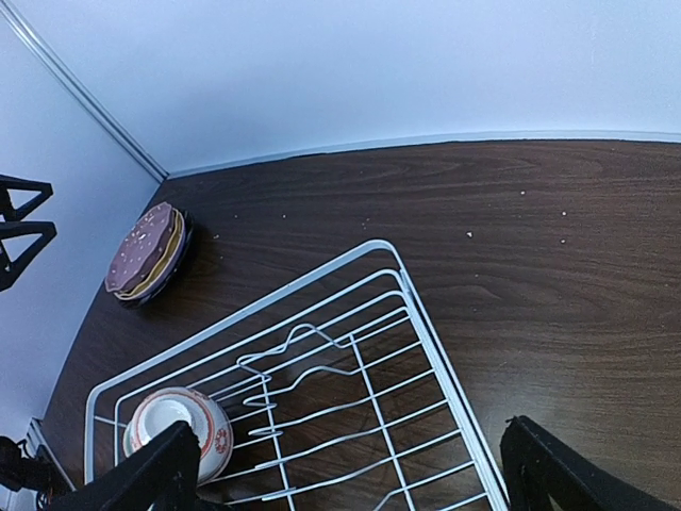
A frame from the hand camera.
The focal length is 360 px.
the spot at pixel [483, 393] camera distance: 0.29 m
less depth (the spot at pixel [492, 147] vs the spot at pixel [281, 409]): the spot at pixel [281, 409]
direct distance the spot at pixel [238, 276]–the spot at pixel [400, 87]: 0.36 m
